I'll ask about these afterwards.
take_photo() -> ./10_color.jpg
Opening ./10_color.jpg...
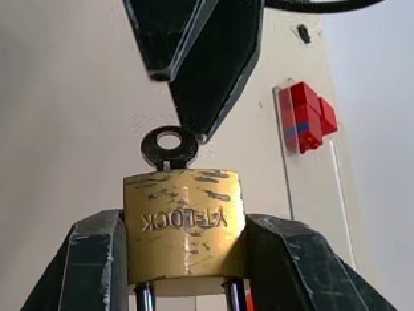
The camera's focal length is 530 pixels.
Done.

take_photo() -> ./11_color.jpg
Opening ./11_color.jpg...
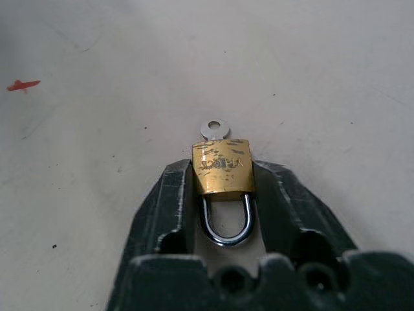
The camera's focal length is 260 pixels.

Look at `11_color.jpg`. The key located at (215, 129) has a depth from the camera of 4.6 inches.
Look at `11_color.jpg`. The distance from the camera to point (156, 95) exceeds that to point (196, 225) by 1.2 inches.
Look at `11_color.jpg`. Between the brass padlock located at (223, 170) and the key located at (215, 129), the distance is 1.0 inches.
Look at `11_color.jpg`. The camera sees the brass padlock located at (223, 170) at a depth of 3.8 inches.
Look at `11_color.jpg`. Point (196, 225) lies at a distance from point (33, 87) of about 4.4 inches.
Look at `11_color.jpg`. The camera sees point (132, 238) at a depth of 2.6 inches.
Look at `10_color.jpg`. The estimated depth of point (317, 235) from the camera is 3.4 inches.
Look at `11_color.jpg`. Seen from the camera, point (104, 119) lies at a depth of 4.8 inches.
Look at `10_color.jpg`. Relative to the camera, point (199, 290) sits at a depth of 4.1 inches.
